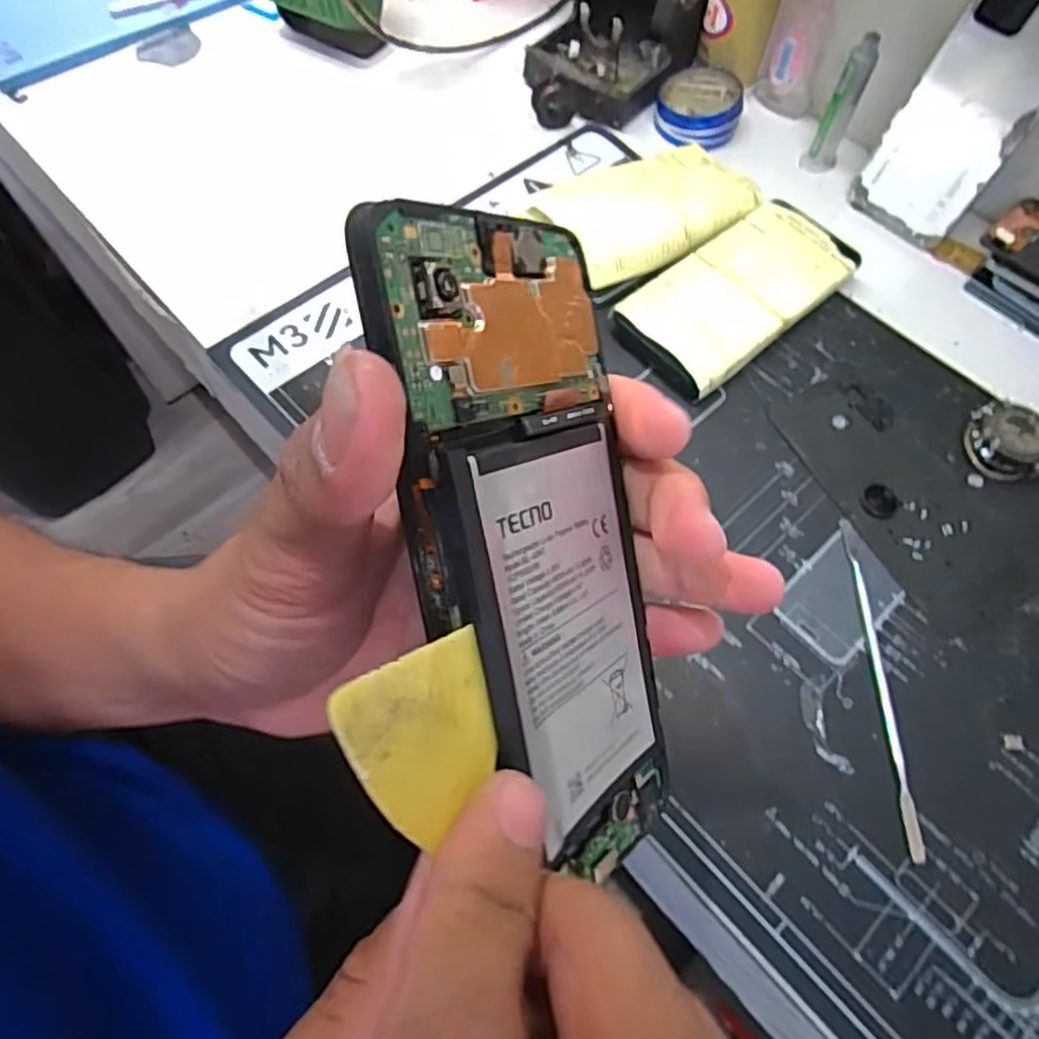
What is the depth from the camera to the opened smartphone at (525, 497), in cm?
15.8
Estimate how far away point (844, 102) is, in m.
0.47
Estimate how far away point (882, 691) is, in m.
0.34
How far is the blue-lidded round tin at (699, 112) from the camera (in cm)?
52.7
